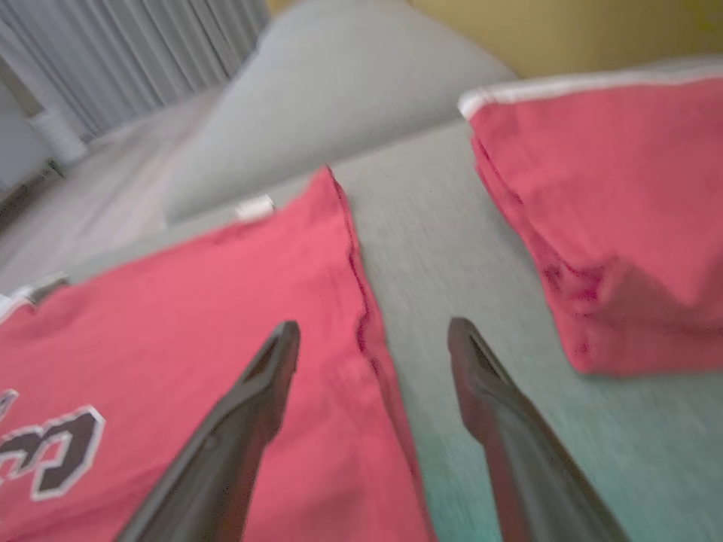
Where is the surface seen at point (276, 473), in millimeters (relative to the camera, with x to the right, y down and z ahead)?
(-29, 70, 123)

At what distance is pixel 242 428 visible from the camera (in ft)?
0.237

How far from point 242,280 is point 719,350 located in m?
0.221

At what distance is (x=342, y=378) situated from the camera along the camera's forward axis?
138mm

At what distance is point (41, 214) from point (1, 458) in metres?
2.511

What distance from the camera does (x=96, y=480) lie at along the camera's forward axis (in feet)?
0.496

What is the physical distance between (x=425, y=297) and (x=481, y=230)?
0.054 metres

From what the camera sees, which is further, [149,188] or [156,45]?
[156,45]

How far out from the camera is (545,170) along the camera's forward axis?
165 mm

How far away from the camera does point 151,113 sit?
10.657ft

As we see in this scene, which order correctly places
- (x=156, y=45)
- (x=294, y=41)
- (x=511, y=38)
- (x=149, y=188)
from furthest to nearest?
(x=156, y=45) > (x=149, y=188) > (x=294, y=41) > (x=511, y=38)

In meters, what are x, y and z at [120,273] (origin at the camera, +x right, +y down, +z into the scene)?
(-0.181, 0.002, 0.280)

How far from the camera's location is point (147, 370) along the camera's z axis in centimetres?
19.2

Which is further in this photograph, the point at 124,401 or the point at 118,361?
the point at 118,361

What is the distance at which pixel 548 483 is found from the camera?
0.187 feet

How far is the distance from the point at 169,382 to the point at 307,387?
0.271 feet

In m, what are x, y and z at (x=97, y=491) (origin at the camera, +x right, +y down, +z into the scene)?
(-0.111, 0.093, 0.147)

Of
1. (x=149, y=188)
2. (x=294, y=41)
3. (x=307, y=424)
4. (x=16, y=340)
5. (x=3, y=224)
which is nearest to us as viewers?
(x=307, y=424)

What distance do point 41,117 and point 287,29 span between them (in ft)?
7.367

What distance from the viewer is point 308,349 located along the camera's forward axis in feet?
0.531

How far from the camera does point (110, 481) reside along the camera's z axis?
0.149 m

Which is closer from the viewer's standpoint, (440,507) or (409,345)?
(440,507)

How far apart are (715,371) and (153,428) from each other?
0.221 m
